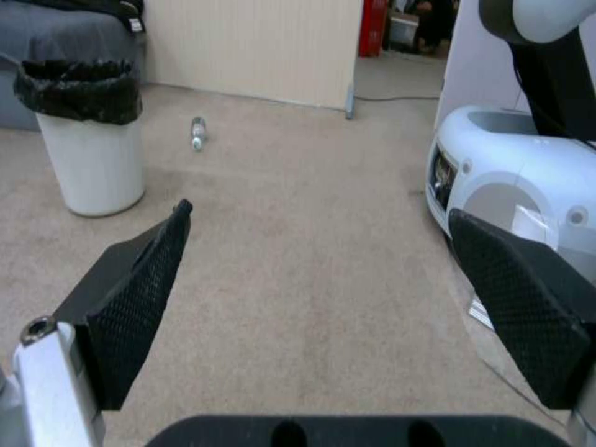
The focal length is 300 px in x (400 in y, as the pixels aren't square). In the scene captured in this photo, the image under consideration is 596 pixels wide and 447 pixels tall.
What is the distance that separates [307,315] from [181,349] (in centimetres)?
22.6

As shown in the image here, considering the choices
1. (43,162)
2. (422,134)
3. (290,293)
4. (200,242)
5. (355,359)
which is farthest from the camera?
(422,134)

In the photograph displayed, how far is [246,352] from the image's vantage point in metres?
0.511

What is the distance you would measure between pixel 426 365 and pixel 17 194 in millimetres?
1049

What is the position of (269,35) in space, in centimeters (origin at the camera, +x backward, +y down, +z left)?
(-158.6, -74.1, 16.2)

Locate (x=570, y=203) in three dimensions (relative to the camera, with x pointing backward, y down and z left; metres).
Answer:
(-0.568, -0.030, -0.507)

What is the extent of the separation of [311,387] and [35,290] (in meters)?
0.538

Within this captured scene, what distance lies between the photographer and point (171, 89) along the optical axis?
1.708m

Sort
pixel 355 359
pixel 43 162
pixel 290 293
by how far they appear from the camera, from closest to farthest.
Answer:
pixel 355 359
pixel 290 293
pixel 43 162

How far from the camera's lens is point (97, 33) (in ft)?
4.109

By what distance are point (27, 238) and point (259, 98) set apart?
1.218 m

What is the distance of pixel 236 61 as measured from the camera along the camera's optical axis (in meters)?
1.648

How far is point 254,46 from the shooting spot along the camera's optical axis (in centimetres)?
161.1

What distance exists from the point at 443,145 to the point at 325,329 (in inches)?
20.29

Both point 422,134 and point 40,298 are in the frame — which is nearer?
point 40,298

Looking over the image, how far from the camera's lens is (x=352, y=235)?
792 mm

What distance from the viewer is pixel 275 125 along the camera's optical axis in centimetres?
139.4

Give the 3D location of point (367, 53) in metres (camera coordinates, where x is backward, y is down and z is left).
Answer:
(-3.458, -1.461, -0.769)

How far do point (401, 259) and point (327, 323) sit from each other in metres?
0.267

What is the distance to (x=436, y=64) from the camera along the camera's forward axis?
3406 millimetres

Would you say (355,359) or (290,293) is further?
(290,293)

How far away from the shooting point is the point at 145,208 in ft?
2.667
